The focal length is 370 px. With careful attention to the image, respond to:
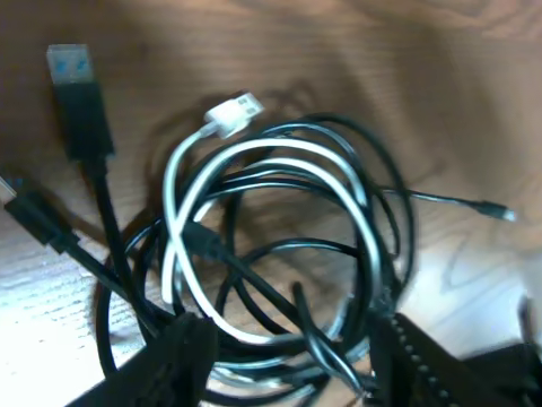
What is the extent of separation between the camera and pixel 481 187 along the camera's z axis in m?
0.353

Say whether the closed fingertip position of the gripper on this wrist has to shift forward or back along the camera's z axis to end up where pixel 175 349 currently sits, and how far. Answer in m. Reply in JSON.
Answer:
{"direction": "back", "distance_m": 0.022}

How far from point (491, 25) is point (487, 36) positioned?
14 millimetres

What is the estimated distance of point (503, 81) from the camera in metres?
0.363

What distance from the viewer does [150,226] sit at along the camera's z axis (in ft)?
0.522

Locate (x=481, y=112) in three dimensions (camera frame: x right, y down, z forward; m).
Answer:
(0.203, -0.088, 0.339)

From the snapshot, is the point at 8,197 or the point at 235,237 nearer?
the point at 8,197

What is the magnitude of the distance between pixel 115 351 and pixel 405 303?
218mm

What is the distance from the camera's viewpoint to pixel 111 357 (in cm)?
15.2

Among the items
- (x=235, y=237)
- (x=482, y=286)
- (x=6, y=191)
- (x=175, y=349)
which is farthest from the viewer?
(x=482, y=286)

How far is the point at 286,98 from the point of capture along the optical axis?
0.197m

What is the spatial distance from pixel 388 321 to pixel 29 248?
0.411ft

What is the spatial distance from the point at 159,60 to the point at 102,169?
0.051 meters

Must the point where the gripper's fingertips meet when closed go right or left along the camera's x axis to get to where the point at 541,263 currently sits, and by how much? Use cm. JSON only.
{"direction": "right", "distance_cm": 8.0}

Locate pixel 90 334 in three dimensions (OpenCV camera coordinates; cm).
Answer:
(-7.2, 5.2, 15.0)

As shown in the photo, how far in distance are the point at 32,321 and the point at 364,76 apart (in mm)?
215

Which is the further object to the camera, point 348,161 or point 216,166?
point 348,161

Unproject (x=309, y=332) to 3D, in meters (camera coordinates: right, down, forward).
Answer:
(0.015, 0.049, 0.139)

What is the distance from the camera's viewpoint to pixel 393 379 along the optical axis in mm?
77

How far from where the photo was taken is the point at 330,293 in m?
0.233

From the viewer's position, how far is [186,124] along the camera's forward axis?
16.6cm

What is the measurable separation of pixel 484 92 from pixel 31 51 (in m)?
0.361

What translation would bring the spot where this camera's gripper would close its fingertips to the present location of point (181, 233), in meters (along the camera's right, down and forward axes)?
(-0.042, -0.022, 0.058)

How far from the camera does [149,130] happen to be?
15.6 centimetres

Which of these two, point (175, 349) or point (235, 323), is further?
point (235, 323)

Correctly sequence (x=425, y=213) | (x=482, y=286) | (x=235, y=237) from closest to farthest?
(x=235, y=237)
(x=425, y=213)
(x=482, y=286)

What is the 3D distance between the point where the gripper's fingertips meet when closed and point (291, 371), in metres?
0.074
